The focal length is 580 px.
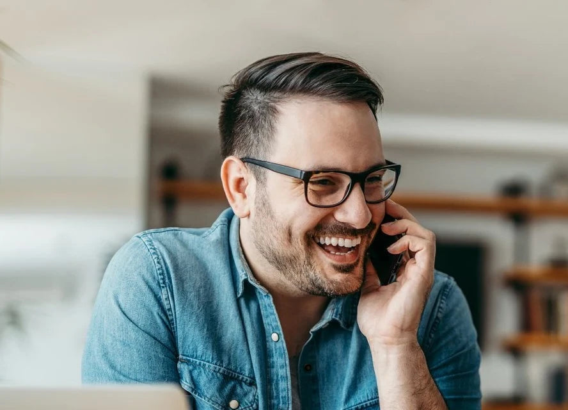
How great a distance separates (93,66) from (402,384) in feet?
3.02

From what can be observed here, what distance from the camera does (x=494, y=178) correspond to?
298 centimetres

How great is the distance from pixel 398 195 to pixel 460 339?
1.94 m

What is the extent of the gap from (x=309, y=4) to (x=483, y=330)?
2.21 m

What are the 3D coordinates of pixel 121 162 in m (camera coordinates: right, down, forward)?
(-0.40, -0.10, 1.43)

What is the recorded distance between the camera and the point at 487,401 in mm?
2725

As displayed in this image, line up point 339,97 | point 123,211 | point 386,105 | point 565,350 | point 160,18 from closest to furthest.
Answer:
point 339,97 < point 386,105 < point 160,18 < point 123,211 < point 565,350

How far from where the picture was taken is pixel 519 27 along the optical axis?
125 cm

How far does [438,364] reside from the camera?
2.83 feet

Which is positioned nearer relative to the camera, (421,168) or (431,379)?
(431,379)

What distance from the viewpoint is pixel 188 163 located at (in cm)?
162

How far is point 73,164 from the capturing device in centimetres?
135

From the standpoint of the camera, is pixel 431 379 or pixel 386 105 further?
pixel 386 105

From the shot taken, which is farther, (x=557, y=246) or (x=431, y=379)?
(x=557, y=246)

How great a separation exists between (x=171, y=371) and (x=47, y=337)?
1.64ft

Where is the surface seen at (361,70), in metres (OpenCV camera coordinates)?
(0.11, -0.19, 0.82)

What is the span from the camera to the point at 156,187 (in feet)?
6.93

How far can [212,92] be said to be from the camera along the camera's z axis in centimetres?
110

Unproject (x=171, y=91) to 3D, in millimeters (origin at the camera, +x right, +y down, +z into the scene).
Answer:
(-254, -255, 1314)

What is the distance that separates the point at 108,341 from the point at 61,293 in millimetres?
565

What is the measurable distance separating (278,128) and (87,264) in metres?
0.68

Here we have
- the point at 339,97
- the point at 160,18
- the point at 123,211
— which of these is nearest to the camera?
the point at 339,97

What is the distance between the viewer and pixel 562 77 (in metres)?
1.52
